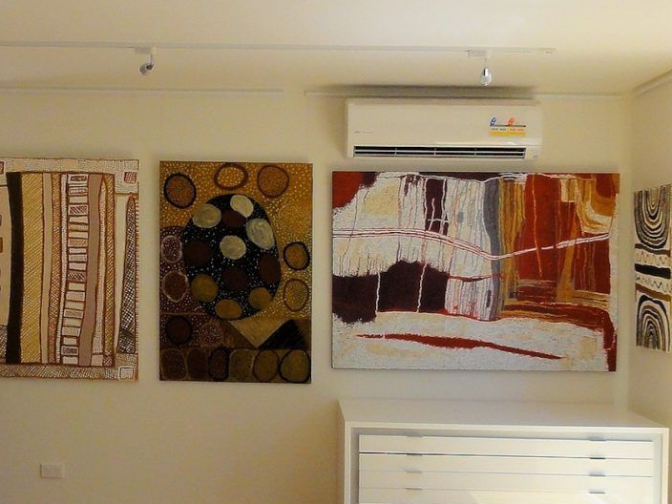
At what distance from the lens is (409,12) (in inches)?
152

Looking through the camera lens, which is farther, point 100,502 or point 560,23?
point 100,502

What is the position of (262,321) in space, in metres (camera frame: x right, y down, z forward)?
(-0.39, 0.36, 5.45)

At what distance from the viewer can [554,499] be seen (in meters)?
4.81

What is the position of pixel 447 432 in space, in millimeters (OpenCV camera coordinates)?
(493, 816, 4760)

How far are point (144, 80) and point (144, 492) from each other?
83.6 inches

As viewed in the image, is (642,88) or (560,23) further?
(642,88)

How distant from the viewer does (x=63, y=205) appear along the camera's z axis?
17.6ft

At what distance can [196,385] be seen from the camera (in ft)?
17.9

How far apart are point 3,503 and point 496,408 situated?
262 centimetres

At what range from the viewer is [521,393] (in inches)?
218

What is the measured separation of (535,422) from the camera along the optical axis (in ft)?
16.0

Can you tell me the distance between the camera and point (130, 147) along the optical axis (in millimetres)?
5461

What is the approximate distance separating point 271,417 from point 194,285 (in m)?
0.80

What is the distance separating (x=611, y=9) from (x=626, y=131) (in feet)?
6.18

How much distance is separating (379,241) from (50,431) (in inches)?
78.5

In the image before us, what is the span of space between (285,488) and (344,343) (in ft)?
2.71

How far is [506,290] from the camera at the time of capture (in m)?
5.54

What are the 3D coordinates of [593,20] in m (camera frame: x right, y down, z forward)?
(0.92, -0.83, 4.01)

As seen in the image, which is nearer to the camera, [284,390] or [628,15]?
[628,15]

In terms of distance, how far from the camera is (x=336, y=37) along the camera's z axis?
429cm
